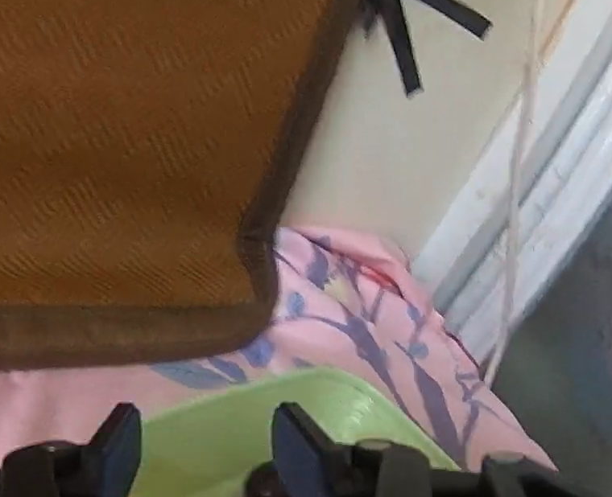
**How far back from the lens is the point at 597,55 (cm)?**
52.5cm.

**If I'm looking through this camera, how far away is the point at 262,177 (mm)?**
407mm.

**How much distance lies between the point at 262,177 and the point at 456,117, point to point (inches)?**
9.1in.

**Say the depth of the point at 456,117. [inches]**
21.3in.

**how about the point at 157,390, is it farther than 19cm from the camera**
Yes.

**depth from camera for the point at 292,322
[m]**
0.431m.

